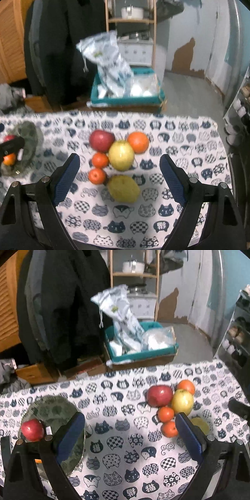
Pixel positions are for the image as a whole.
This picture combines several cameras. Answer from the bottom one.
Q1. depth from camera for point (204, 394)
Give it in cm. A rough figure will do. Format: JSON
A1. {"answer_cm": 36}

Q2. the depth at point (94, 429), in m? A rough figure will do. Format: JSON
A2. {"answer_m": 0.27}

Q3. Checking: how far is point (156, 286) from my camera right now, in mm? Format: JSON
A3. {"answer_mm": 579}

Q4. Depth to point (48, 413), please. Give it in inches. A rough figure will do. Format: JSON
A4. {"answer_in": 12}

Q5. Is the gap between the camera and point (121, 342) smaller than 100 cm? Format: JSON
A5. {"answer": true}

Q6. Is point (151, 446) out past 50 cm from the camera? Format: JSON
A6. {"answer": false}

